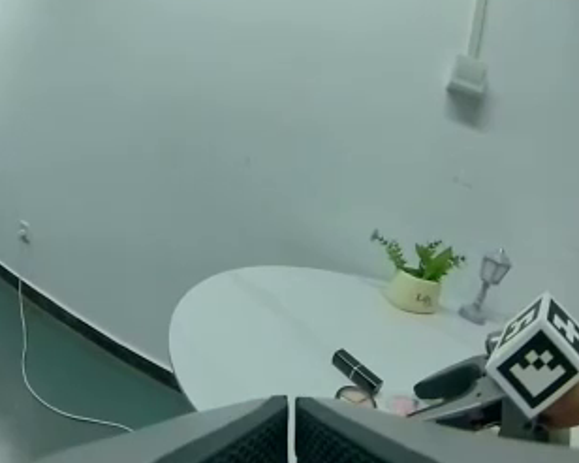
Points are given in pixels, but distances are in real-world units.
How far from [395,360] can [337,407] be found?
374mm

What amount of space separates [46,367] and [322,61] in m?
1.575

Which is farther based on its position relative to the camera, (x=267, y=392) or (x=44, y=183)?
(x=44, y=183)

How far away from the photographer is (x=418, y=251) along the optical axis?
61.4cm

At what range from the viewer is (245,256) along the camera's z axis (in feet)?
2.886

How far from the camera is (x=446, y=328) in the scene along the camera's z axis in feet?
1.845

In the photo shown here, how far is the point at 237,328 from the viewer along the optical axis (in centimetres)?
39.6

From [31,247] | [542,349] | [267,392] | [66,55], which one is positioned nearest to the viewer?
[542,349]

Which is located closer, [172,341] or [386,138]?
[172,341]

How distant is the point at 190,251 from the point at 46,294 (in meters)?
1.062

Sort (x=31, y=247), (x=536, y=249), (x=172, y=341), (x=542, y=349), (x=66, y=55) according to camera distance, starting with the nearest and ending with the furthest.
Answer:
1. (x=542, y=349)
2. (x=172, y=341)
3. (x=536, y=249)
4. (x=66, y=55)
5. (x=31, y=247)

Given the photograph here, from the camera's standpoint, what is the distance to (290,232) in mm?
829

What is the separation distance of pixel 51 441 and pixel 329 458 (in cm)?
120.5

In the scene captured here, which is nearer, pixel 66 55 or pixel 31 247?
pixel 66 55

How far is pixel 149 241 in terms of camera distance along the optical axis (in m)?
0.977

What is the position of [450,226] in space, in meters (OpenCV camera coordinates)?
(0.435, -0.018, 0.711)

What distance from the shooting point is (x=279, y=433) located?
3.46 inches

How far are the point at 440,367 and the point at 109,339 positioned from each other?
1.330 metres

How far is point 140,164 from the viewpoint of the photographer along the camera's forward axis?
941mm

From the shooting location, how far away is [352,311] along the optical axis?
1.787 feet

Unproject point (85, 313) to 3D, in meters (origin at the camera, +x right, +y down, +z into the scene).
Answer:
(-0.984, 0.378, 1.161)

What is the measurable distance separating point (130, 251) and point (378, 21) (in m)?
1.123

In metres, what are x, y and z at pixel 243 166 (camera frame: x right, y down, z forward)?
(-0.137, -0.195, 0.838)
